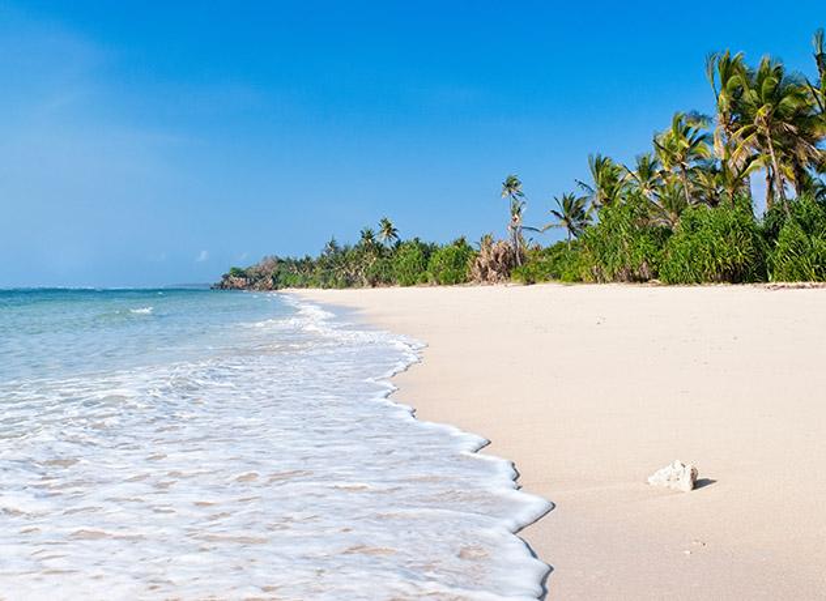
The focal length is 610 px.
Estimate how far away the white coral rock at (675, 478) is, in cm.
316.3
